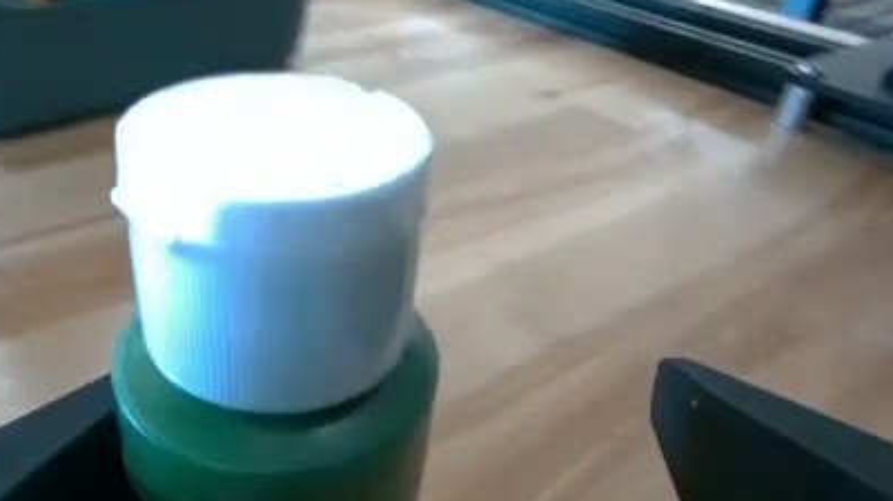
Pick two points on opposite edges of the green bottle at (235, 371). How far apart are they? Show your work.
Physical size ~ 3.3 cm
Opposite edges: (114, 371), (437, 371)
Size in pixels = 437 - 114 = 323 px
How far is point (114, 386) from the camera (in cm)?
7.3
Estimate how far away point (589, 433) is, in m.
0.177
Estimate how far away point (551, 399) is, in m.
0.186
